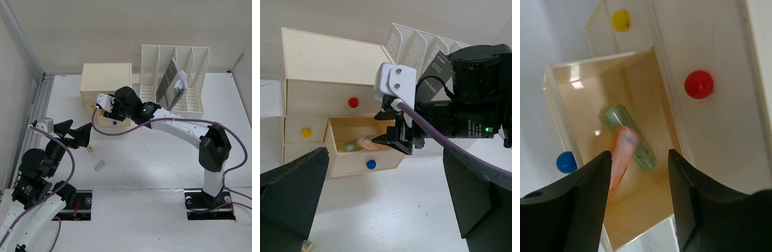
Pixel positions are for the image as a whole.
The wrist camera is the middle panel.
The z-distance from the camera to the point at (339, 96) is 366 millimetres.
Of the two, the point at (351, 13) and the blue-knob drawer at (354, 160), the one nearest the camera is the blue-knob drawer at (354, 160).
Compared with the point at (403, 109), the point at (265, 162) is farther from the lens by 221 millimetres.
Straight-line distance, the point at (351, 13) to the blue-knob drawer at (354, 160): 462 millimetres.
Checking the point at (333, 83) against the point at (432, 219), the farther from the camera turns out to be the point at (432, 219).
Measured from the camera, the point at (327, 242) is 386 millimetres away.
